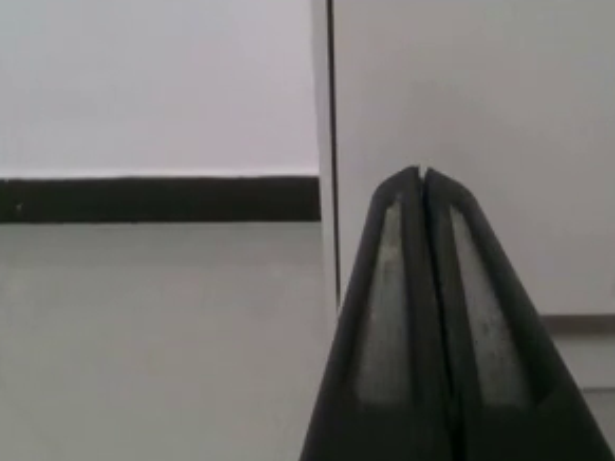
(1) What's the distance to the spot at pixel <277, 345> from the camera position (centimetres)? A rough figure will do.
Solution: 65 cm
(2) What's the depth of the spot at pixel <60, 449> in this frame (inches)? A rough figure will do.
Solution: 24 in
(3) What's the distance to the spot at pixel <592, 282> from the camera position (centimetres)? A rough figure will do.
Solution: 50 cm
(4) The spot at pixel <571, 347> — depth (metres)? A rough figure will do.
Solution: 0.62 m
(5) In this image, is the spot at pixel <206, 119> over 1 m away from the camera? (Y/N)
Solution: N
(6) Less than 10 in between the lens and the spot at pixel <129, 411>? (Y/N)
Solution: N
